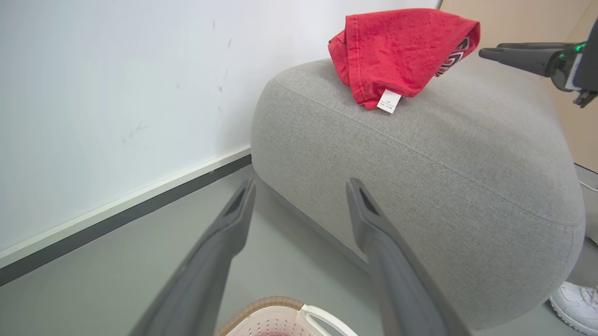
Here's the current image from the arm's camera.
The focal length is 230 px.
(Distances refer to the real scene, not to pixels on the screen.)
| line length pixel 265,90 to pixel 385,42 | 22.9 centimetres. |
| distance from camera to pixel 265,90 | 44.4 centimetres. |
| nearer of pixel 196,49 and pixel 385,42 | Pixel 385,42. |
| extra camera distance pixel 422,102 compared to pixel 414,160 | 5.3 centimetres. |
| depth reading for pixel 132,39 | 34.9 centimetres. |
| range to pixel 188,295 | 6.1 centimetres. |
